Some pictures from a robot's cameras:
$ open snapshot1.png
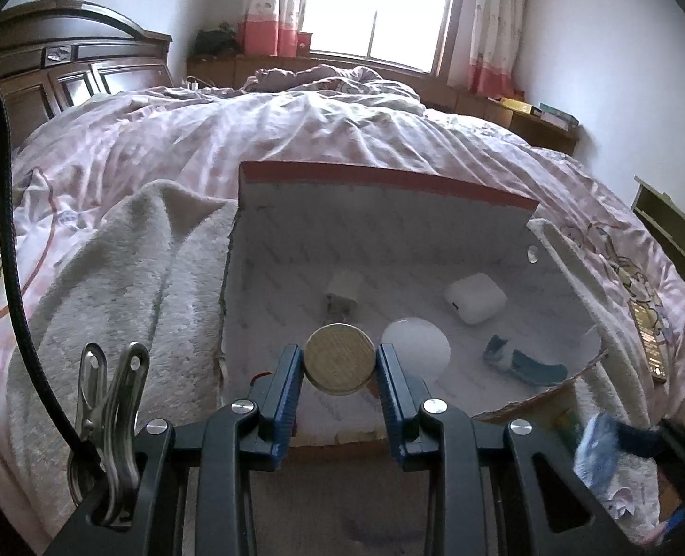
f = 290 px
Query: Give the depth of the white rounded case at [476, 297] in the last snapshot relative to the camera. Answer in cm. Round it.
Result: About 22cm.
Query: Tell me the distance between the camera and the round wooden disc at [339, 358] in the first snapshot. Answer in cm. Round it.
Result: About 12cm.
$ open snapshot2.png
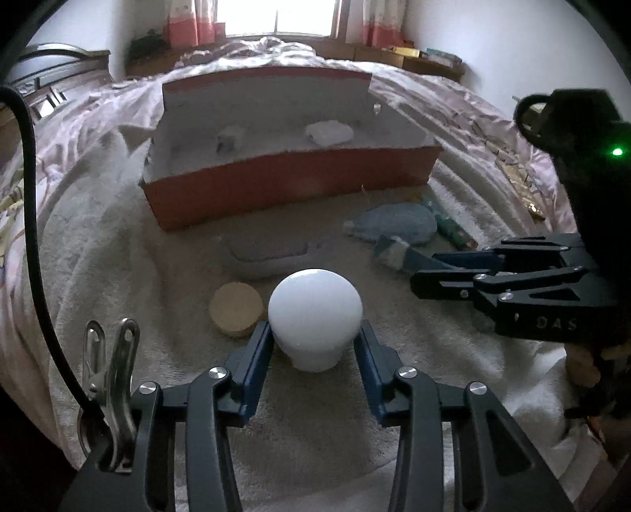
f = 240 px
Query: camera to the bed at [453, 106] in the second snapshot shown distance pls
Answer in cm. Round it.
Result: About 51cm.
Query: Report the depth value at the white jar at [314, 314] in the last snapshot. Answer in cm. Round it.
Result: About 9cm.
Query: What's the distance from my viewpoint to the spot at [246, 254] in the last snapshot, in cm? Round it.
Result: About 16cm.
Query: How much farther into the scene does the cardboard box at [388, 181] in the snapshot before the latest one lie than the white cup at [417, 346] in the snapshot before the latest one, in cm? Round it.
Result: About 6cm.
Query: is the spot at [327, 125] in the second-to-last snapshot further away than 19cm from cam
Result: Yes.
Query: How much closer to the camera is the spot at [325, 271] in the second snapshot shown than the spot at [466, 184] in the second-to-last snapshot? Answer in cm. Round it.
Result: 11cm.
